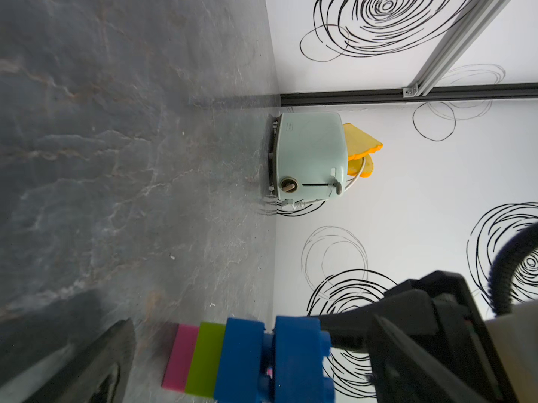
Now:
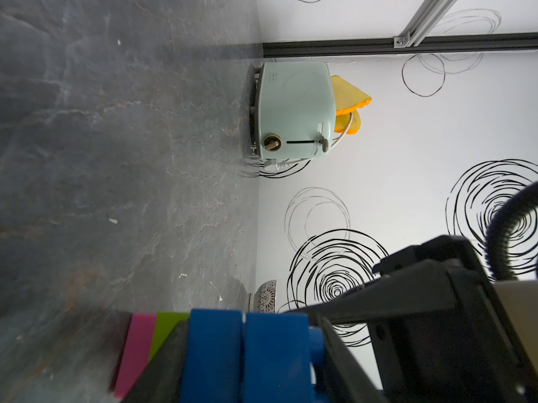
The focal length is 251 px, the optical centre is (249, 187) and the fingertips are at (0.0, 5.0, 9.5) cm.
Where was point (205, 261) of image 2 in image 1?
[229, 294]
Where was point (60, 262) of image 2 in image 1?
[145, 285]
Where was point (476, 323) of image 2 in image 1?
[457, 352]
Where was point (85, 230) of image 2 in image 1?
[158, 264]
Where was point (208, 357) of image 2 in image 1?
[242, 356]
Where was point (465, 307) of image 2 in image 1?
[447, 336]
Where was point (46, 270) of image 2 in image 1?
[138, 291]
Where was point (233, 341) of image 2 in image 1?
[257, 345]
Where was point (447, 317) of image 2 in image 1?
[430, 342]
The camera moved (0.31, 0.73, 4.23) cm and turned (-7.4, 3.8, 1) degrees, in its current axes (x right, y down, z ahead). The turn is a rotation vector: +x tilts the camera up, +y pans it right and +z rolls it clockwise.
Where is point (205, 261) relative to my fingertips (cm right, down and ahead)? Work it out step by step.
In image 1: (229, 294)
Lens distortion: small, but non-square pixels can throw off triangulation
Depth by eye ≈ 24.2 cm
Right of the camera ≈ -4.2 cm
Down from the camera ≈ 6.7 cm
Offset = (right, down, depth) - fingertips = (-4.2, 6.7, 24.2) - (0.0, 5.0, 9.5) = (-4.2, 1.7, 14.7) cm
Between the fingers? no
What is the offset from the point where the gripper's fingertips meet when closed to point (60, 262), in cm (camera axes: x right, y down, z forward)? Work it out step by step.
In image 1: (145, 285)
Lens distortion: small
Corrected for the turn = (145, 285) rotated by (7.4, -3.8, -1) degrees = (131, 253)
Parallax in x = 131 - 60 = 71 px
Pixels from centre = 131 - 249 = -118 px
Depth = (focal length * move right - pixels from centre * move ahead) / parallax = (251 * 0.31 - (-118) * 4.23) / 71 = (77.81 - (-499.14)) / 71 = 576.95 / 71 = 8.1 cm
Right of the camera = (x - centre x) * depth / focal length = (60 - 249) * 8.1 / 251 = -6.1 cm
Down from the camera = (y - centre y) * depth / focal length = (262 - 187) * 8.1 / 251 = 2.4 cm
Offset = (right, down, depth) - fingertips = (-6.1, 2.4, 8.1) - (0.0, 5.0, 9.5) = (-6.1, -2.6, -1.4) cm
Between the fingers? no
